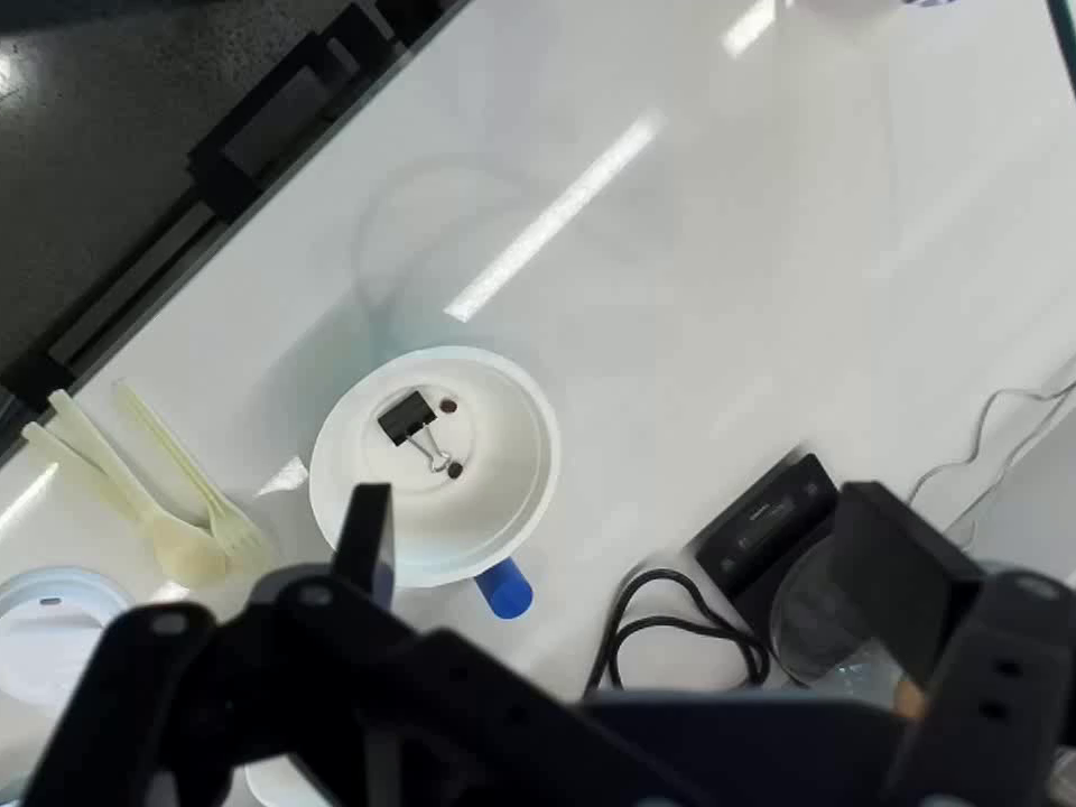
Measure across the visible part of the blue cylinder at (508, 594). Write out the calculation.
Physical span ≈ 3.6 cm
Edges: (491, 568), (522, 614)
Apparent span = sqrt((522 - 491)^2 + (614 - 568)^2) = 55 px
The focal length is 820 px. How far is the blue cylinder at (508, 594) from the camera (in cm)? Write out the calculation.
Depth = focal length * physical span / apparent span = 820 * 3.6 / 55 = 53.7 cm
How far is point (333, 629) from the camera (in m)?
0.109
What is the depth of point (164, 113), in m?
1.206
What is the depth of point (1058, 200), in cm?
62.8
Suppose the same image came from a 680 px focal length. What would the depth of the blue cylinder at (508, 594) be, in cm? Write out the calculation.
Depth = focal length * physical span / apparent span = 680 * 3.6 / 55 = 44.5 cm
